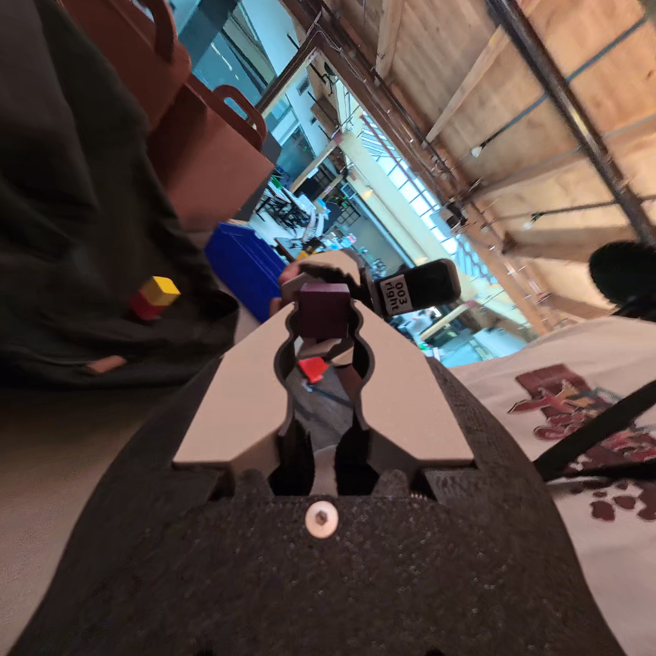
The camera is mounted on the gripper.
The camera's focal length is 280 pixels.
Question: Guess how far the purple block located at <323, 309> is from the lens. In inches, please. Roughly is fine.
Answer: It's about 5 in away.

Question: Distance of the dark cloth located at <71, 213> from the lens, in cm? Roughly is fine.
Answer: The camera is 22 cm from the dark cloth located at <71, 213>.

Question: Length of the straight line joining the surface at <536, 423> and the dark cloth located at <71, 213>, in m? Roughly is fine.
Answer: 0.44 m or so.

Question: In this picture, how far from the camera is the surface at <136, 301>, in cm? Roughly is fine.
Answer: The surface at <136, 301> sits about 33 cm away.

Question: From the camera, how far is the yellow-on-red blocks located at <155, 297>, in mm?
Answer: About 328 mm from the camera.

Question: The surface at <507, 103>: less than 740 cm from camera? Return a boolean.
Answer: True

